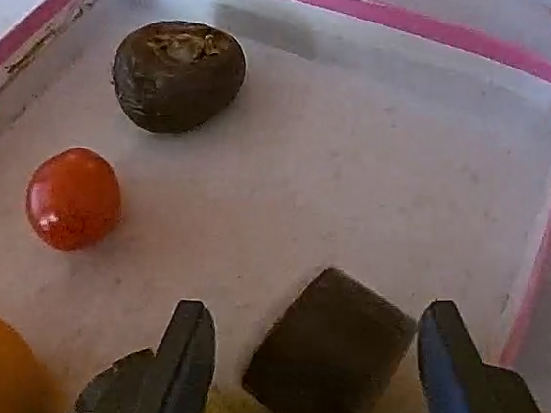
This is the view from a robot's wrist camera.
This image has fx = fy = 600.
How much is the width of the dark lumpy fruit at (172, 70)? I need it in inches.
1.7 inches.
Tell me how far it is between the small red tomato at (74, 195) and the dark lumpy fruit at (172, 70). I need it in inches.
2.0 inches.
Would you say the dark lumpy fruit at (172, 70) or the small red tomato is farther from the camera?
The dark lumpy fruit.
